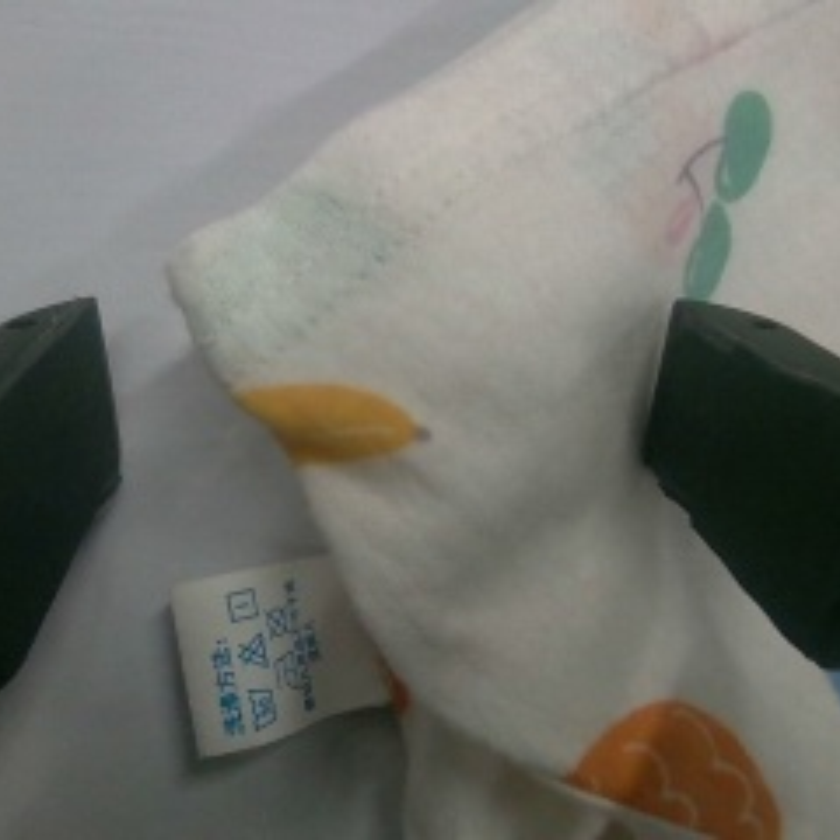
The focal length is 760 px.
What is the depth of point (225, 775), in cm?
9.5
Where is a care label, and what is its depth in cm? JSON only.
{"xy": [274, 677], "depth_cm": 9.4}
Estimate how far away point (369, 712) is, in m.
0.10
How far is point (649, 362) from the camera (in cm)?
8.7
